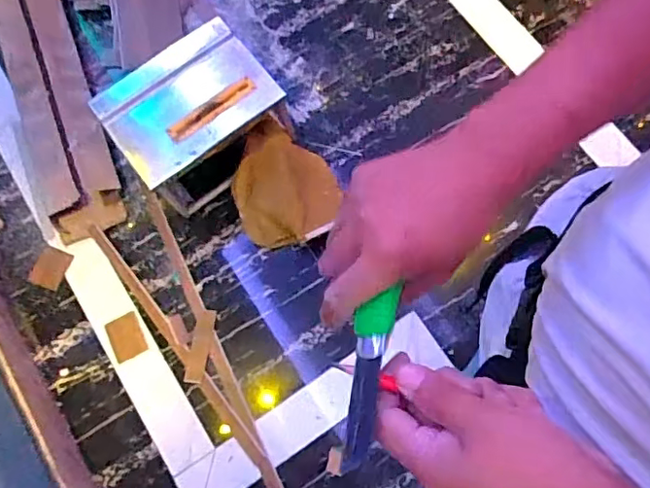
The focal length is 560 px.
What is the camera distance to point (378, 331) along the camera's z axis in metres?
0.34

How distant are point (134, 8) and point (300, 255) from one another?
0.84m

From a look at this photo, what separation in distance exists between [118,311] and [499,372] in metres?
1.17

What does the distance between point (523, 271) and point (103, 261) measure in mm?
1198

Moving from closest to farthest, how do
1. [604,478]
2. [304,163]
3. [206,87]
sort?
[604,478] < [206,87] < [304,163]

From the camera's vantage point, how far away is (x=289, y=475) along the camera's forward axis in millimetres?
1302

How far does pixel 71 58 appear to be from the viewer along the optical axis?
1.57m

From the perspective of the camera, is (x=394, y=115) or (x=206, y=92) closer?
(x=206, y=92)

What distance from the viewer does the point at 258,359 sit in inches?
54.88

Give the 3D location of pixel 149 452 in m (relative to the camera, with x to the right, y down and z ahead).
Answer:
(-0.404, 0.481, 1.322)

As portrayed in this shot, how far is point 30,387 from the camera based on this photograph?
133.9cm

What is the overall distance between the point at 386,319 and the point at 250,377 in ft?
3.60

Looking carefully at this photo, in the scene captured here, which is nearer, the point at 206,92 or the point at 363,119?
the point at 206,92

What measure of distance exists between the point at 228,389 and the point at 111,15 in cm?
107.7

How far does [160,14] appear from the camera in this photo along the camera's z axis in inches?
62.97

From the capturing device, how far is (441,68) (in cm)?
153.9

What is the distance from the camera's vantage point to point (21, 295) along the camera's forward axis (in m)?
1.42

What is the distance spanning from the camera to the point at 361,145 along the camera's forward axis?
152.0 centimetres

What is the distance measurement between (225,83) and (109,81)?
449mm

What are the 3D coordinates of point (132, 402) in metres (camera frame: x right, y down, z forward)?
(-0.453, 0.376, 1.357)

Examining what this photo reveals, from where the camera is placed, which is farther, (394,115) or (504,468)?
(394,115)

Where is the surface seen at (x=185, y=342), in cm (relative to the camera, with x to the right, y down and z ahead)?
(-34.0, 24.1, 139.5)

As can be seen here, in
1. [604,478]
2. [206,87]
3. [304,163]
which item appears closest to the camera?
[604,478]
